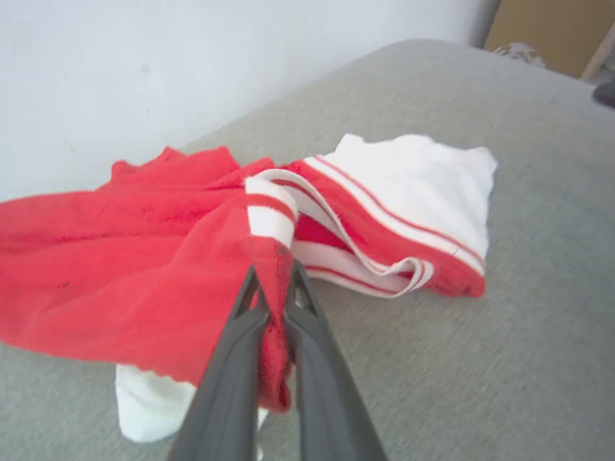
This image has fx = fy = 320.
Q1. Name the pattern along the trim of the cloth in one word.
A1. Stripes

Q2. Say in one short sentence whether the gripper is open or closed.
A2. The gripper is closed on the fabric.

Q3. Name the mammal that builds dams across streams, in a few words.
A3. The beaver

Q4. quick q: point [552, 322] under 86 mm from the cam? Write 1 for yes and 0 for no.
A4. 0

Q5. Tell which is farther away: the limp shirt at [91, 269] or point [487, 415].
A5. limp shirt at [91, 269]

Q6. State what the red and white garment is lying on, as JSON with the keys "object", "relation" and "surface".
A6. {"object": "red and white garment", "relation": "on", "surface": "grey surface"}

